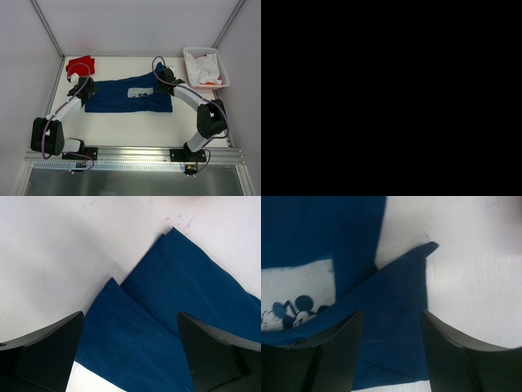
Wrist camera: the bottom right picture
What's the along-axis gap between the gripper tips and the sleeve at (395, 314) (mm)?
Roughly 40 millimeters ahead of the tips.
